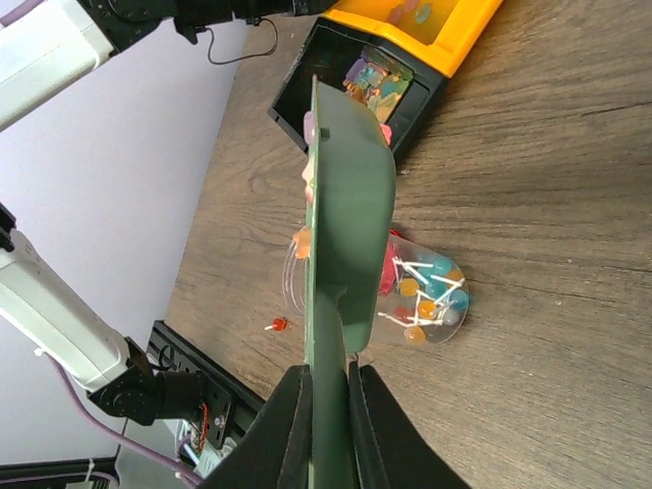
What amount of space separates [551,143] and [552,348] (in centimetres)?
14.2

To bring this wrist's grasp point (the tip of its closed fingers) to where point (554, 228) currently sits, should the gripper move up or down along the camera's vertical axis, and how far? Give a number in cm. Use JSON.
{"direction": "up", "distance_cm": 4.5}

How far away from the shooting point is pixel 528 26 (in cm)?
31.8

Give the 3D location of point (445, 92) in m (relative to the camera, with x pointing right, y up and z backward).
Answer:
(0.113, 0.142, -0.368)

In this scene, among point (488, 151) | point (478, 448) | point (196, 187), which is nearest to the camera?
point (478, 448)

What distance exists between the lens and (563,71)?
0.936ft

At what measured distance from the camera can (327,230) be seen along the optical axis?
0.11 m

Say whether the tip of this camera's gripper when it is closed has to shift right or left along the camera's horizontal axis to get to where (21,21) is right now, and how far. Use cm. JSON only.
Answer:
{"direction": "left", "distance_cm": 24.2}

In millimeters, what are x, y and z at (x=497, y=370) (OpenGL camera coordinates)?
(118, -86, -269)

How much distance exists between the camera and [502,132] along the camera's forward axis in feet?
1.02

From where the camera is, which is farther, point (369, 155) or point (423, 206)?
point (423, 206)

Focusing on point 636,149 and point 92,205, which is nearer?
point 636,149

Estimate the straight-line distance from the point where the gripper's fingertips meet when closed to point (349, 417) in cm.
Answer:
1.6

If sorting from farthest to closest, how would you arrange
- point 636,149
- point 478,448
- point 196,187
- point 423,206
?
point 196,187, point 423,206, point 478,448, point 636,149

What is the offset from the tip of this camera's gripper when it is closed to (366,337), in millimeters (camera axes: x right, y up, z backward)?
(13, 3, -40)

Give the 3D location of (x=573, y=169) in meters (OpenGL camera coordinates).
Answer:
(0.167, 0.050, -0.264)

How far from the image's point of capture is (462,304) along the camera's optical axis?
288 millimetres

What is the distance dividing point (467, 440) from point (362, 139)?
0.25m

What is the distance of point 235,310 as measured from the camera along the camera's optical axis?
571 mm

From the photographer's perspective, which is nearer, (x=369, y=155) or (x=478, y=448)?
(x=369, y=155)

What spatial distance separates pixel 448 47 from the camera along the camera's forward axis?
324 millimetres

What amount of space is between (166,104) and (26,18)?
51.2 centimetres

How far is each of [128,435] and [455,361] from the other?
730mm

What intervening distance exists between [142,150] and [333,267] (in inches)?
30.97

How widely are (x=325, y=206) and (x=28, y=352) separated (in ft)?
2.66

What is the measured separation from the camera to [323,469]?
6.9 centimetres

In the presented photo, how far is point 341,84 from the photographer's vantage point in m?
0.48
